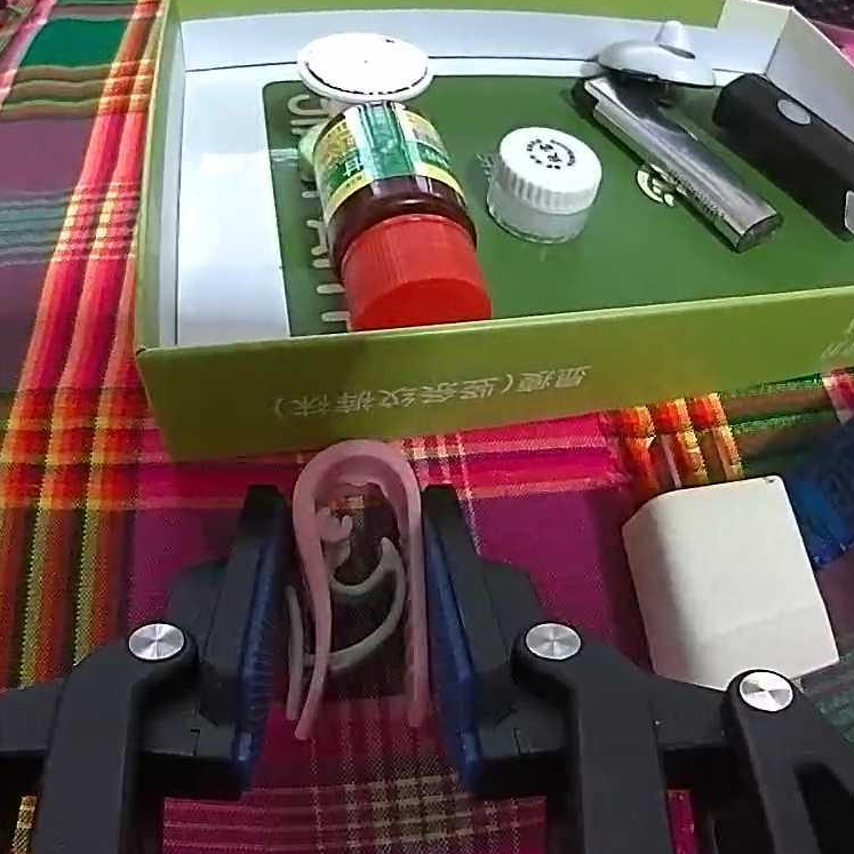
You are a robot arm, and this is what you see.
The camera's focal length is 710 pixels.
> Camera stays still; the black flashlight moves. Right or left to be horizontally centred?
Left.
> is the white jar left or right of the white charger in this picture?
Left.
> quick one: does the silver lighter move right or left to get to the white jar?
Left.
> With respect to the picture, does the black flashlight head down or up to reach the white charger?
Down.
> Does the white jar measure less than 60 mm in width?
Yes.
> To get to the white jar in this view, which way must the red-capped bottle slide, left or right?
Right.
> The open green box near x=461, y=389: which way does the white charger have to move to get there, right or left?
Left.
